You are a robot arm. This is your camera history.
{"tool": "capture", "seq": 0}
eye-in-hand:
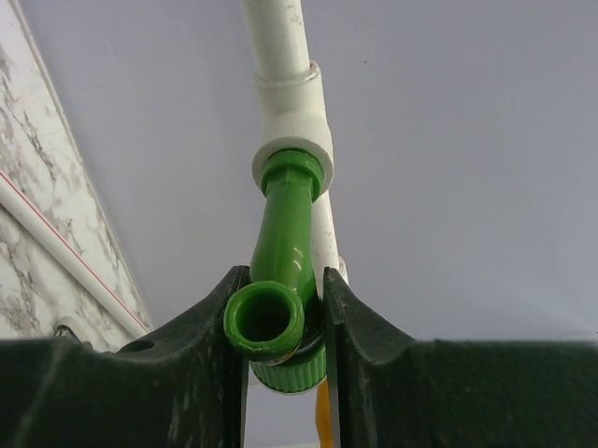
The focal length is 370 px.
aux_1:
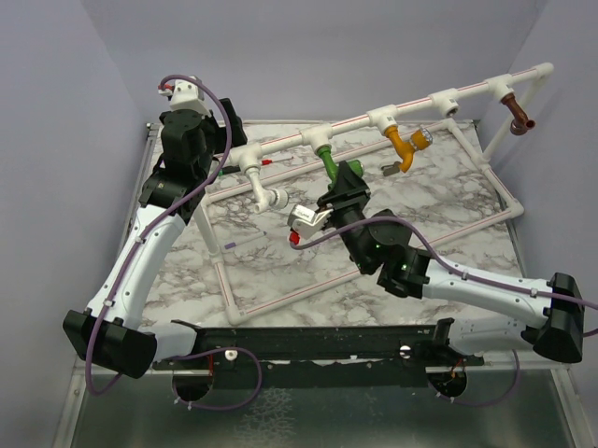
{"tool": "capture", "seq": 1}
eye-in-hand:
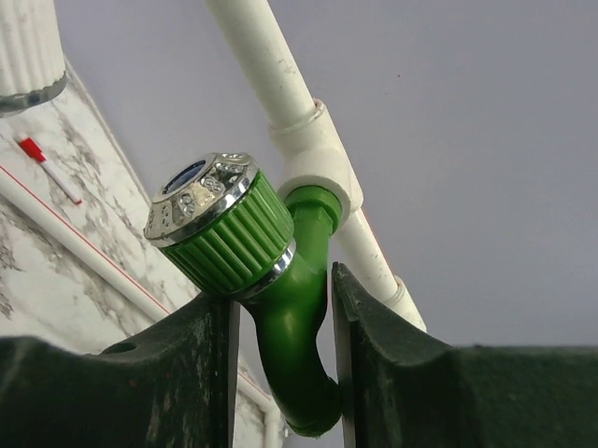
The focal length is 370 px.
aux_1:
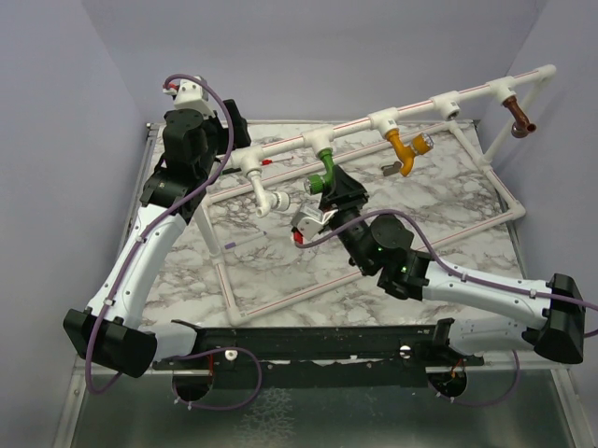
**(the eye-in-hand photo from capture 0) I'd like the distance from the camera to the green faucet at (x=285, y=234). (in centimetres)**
12.4 centimeters.

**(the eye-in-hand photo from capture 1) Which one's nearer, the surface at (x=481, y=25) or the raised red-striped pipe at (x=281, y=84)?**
The raised red-striped pipe at (x=281, y=84).

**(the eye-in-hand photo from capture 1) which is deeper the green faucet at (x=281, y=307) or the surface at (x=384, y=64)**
The surface at (x=384, y=64).

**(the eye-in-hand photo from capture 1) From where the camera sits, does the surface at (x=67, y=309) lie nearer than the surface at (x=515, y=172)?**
Yep.

